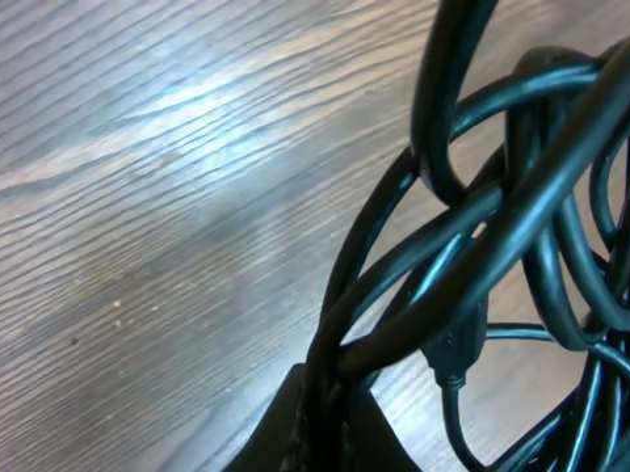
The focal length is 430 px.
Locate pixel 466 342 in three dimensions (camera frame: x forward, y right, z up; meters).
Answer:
(0.101, 0.036, -0.026)

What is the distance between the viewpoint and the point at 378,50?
269 millimetres

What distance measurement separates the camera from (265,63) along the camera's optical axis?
25.0 centimetres

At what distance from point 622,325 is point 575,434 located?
0.041 meters

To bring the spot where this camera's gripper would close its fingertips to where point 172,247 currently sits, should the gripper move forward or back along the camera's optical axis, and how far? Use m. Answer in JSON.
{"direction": "forward", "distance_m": 0.146}

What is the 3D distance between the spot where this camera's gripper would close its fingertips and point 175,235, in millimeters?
170

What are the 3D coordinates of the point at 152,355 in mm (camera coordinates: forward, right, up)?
(240, -90, -67)

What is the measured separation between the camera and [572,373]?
1.058 feet

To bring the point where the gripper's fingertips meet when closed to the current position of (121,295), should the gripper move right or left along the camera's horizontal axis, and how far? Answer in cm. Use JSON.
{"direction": "left", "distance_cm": 10.8}

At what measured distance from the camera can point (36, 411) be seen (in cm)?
22.6

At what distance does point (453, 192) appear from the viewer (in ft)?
0.267

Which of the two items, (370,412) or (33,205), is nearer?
(370,412)

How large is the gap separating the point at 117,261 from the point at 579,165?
0.227 metres

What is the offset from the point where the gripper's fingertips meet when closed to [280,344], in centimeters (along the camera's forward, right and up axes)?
(16.4, -2.4, -3.2)

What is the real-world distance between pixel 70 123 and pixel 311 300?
6.45 inches

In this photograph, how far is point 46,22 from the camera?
0.724ft

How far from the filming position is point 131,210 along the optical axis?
23.5cm

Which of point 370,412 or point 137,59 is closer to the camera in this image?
point 370,412

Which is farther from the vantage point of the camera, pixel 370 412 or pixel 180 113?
pixel 180 113

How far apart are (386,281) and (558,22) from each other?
0.324 meters

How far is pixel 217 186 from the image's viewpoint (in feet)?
0.807

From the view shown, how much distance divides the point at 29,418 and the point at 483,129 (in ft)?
1.056

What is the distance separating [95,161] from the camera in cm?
22.9

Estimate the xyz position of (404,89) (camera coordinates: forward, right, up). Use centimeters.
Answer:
(27.4, 5.9, 9.5)

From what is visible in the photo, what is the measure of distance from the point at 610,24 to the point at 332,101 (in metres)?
0.240
